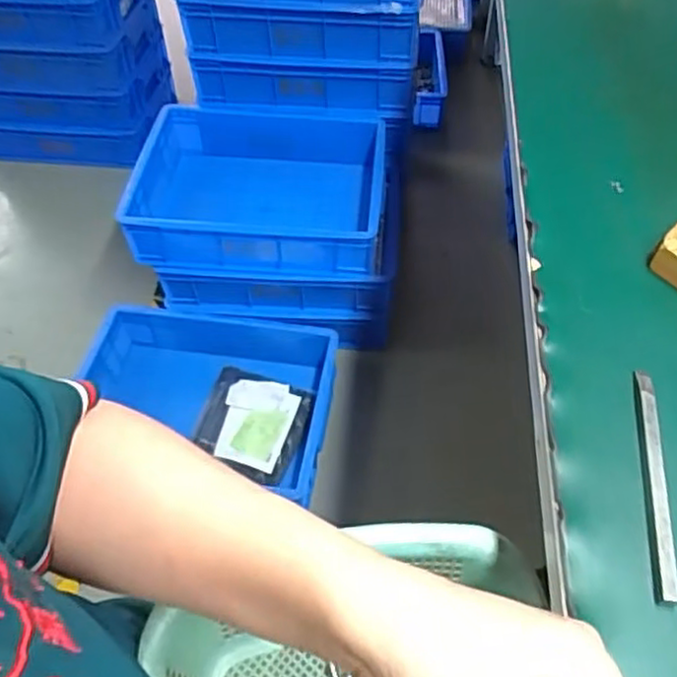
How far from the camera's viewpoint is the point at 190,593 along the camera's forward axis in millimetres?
311

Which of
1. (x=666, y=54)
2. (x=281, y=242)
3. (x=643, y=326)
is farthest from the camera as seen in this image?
(x=281, y=242)

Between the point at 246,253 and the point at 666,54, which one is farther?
the point at 246,253

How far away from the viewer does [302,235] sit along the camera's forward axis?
40.90 inches

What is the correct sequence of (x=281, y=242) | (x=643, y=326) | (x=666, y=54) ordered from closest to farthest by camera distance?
(x=643, y=326) → (x=666, y=54) → (x=281, y=242)

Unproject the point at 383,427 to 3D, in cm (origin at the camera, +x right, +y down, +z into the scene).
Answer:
(8.7, 14.5, 120.9)

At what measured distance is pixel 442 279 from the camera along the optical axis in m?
1.313

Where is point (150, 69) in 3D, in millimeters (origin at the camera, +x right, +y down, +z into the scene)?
(-423, -628, 1535)

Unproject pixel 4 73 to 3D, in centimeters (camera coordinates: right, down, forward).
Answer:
(-67.6, -55.5, 139.6)

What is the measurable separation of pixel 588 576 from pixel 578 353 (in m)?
0.124

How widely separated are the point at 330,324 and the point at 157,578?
920mm

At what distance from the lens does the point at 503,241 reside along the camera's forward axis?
1.307 m

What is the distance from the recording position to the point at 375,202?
3.619ft

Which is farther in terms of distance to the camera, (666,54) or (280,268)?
(280,268)

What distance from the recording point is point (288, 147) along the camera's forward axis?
4.089 feet

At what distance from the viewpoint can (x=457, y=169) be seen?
4.974 feet

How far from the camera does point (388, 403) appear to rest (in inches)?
48.32

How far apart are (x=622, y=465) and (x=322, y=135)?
3.294 ft

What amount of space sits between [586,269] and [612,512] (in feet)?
0.518

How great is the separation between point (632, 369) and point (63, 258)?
1.692 m

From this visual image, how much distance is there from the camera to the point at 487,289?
125.8cm

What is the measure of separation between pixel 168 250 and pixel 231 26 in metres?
0.385

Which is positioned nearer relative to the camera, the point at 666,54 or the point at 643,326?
the point at 643,326
